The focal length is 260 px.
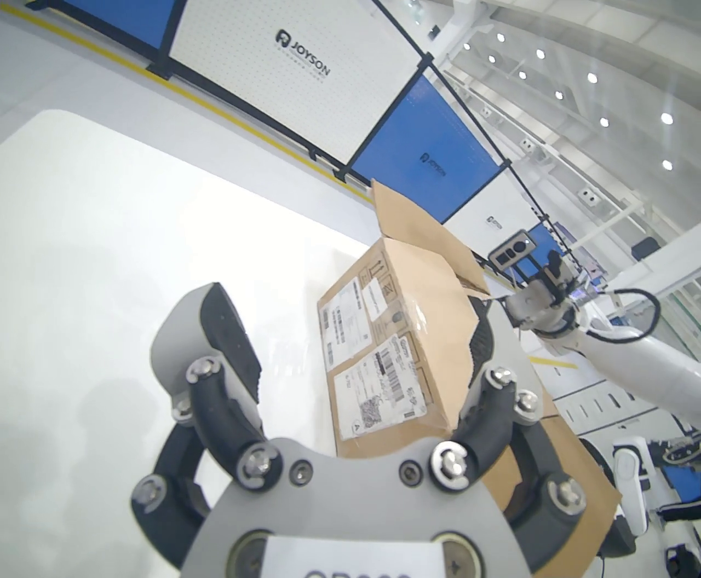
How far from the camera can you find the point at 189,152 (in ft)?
4.516

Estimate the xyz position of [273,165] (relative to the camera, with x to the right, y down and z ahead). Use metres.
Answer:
(-0.612, -0.889, 1.854)

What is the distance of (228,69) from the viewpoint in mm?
1682

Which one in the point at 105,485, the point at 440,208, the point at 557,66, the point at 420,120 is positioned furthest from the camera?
the point at 557,66

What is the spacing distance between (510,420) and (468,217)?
3559mm

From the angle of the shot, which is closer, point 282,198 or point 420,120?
point 282,198

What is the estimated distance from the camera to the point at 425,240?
1.394ft

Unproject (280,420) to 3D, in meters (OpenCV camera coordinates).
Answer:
(-0.085, 0.144, 0.283)

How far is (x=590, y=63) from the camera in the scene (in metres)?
4.112

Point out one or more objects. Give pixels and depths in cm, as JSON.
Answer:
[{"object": "labelled box", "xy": [383, 351], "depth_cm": 28.4}]

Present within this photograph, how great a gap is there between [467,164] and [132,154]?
289.0 cm

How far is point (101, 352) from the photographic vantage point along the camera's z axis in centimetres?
21.6

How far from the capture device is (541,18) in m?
4.081

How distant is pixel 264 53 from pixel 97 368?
2.225 meters

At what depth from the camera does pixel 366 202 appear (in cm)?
258.5

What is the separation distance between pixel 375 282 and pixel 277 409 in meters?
0.186

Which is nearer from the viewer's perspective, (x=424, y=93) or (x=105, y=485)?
(x=105, y=485)

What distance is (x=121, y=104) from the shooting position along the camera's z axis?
123.4 cm
